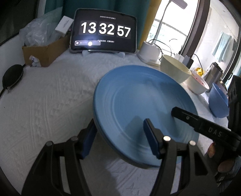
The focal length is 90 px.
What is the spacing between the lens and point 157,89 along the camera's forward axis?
0.183m

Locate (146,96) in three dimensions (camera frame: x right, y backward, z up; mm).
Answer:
(49, -164, 1)

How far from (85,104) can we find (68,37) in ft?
0.856

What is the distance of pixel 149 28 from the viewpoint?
314mm

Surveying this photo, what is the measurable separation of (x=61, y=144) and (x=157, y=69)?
361mm

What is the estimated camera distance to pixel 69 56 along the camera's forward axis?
243 millimetres

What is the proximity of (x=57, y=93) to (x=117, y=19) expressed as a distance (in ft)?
1.066

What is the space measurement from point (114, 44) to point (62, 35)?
0.596 feet

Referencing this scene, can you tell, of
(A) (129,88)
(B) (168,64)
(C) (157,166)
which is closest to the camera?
(C) (157,166)

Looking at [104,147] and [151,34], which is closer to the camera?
[104,147]

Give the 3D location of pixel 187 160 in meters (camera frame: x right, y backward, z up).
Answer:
(0.057, -0.048, -0.053)

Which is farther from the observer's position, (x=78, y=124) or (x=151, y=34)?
(x=151, y=34)

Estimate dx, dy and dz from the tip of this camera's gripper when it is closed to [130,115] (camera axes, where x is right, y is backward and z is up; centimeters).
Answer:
(1.5, 0.3, 0.9)

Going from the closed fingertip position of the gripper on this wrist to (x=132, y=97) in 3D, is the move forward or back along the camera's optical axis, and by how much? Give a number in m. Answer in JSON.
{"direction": "forward", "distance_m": 0.022}

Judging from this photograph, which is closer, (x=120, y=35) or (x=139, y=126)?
(x=139, y=126)

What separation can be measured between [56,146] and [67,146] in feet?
0.054

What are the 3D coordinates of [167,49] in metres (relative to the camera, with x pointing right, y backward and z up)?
(1.156, -1.782, 1.158)

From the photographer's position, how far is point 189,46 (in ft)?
1.342

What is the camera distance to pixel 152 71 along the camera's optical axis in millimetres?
196

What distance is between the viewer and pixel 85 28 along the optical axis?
0.758 ft

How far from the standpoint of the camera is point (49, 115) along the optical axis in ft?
0.380

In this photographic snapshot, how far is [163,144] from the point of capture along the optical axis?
69mm

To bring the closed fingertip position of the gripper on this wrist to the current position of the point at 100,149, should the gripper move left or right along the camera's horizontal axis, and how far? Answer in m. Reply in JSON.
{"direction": "left", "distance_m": 0.026}

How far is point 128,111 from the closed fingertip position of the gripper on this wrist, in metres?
0.019

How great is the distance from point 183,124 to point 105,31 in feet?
1.152

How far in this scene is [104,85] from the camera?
0.137 m

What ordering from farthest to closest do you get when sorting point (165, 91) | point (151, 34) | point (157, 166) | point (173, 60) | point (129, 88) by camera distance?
point (151, 34), point (173, 60), point (165, 91), point (129, 88), point (157, 166)
